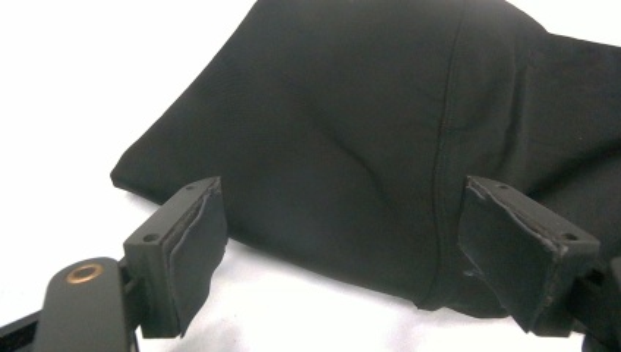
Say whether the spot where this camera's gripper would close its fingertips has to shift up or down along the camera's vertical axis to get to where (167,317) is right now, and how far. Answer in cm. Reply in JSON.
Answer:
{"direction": "down", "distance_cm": 2.2}

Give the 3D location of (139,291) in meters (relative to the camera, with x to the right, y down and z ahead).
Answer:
(-0.034, 0.023, 0.063)

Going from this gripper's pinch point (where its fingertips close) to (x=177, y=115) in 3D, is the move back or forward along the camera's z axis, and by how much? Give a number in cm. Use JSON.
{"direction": "forward", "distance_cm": 3.4}

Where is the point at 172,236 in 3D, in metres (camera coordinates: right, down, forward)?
(-0.029, 0.013, 0.066)

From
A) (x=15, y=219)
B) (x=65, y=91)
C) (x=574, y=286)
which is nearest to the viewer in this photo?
(x=574, y=286)

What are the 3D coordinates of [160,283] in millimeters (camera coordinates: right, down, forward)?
(-30, 22, 64)

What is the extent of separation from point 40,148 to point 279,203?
10.3 centimetres

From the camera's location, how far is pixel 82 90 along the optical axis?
14.8cm

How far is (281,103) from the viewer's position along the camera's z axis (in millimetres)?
164

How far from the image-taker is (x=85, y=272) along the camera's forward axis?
0.063 metres

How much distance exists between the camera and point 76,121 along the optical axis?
0.141 m

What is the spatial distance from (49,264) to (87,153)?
0.047 meters

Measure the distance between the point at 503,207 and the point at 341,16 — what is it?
160mm

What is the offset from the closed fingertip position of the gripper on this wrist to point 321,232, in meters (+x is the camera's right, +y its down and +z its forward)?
(-0.005, 0.017, 0.025)

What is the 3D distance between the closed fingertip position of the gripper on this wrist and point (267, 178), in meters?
0.040

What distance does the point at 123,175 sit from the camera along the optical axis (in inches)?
5.03

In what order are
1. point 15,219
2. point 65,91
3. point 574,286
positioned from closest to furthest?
1. point 574,286
2. point 15,219
3. point 65,91

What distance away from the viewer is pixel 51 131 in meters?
0.137

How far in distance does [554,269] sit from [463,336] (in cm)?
8.3

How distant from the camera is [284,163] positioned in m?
0.149

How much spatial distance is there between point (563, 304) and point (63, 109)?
18.9cm

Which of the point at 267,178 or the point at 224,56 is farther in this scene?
the point at 224,56

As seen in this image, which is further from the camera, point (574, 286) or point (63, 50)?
point (63, 50)

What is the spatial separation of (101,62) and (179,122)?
5.5 centimetres

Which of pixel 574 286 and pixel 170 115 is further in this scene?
pixel 170 115

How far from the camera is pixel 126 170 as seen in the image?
126 mm

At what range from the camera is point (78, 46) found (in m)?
0.157
